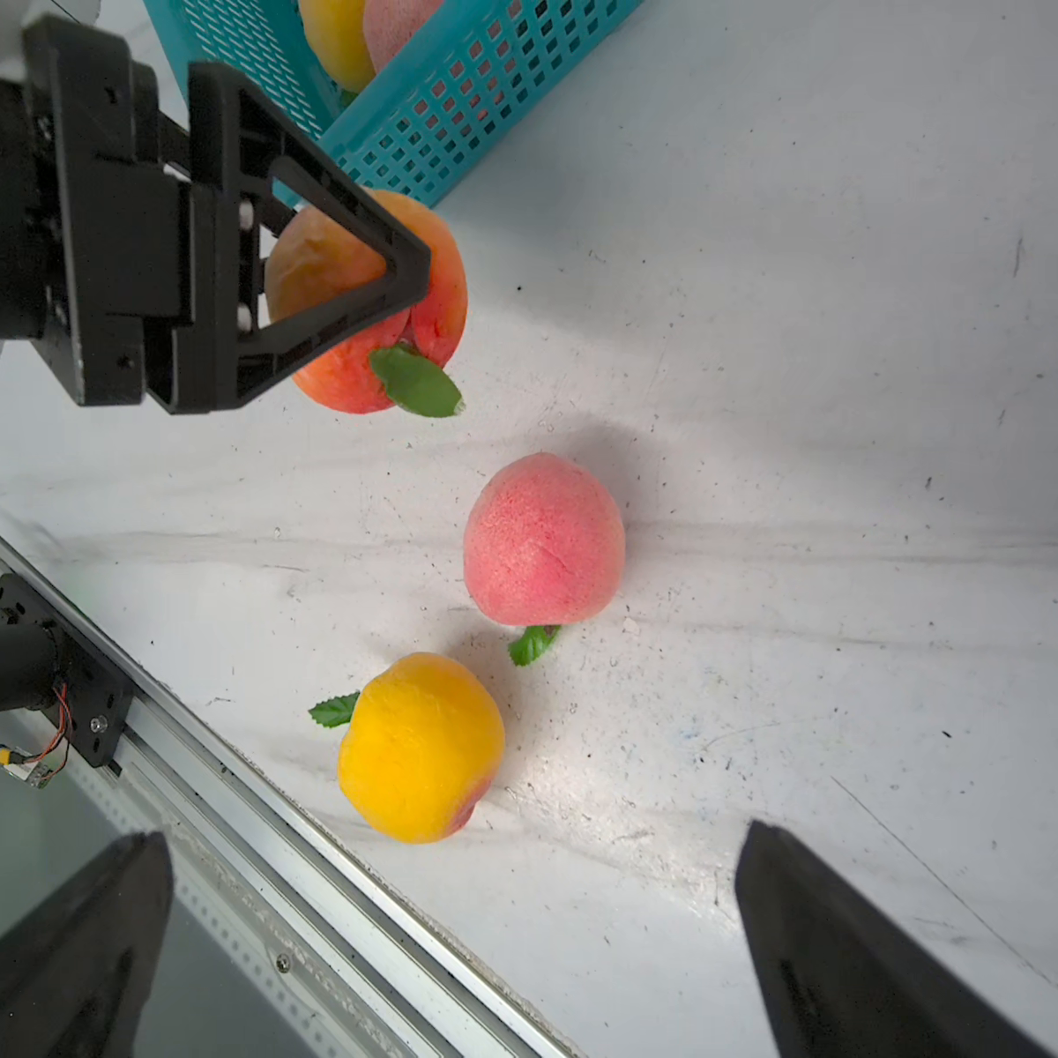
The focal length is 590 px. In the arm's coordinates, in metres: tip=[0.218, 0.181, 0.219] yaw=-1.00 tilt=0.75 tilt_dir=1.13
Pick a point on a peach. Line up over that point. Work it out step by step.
Peach: pixel (544, 531)
Where the gripper would land: (645, 712)
Offset right in the picture ~ -0.026 m
Offset up in the picture ~ 0.071 m
Picture right, in the arm's axes = (cos(yaw), sin(yaw)) = (cos(-1.00), sin(-1.00)) = (0.540, -0.841)
Picture up, in the arm's axes = (-sin(yaw), cos(yaw)) = (0.841, 0.540)
Move = offset right * picture right + offset up * picture up = -0.026 * (0.540, -0.841) + 0.071 * (0.841, 0.540) = (0.046, 0.060) m
Goal = tip + move = (0.218, 0.181) + (0.046, 0.060) = (0.264, 0.241) m
Length of the move = sqrt(0.046**2 + 0.060**2) = 0.076 m
Lined up before moving (within 0.02 m)? 0.076 >= 0.02, so no
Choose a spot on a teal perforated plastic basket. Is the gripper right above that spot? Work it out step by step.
Teal perforated plastic basket: pixel (491, 53)
Where the gripper would land: (645, 712)
Offset right in the picture ~ -0.044 m
Offset up in the picture ~ 0.274 m
Picture right, in the arm's axes = (cos(yaw), sin(yaw)) = (cos(-1.00), sin(-1.00)) = (0.540, -0.841)
Picture up, in the arm's axes = (-sin(yaw), cos(yaw)) = (0.841, 0.540)
Move = offset right * picture right + offset up * picture up = -0.044 * (0.540, -0.841) + 0.274 * (0.841, 0.540) = (0.207, 0.185) m
Goal = tip + move = (0.218, 0.181) + (0.207, 0.185) = (0.425, 0.366) m
Length of the move = sqrt(0.207**2 + 0.185**2) = 0.278 m
Lined up (within 0.02 m)? 0.278 >= 0.02, so no
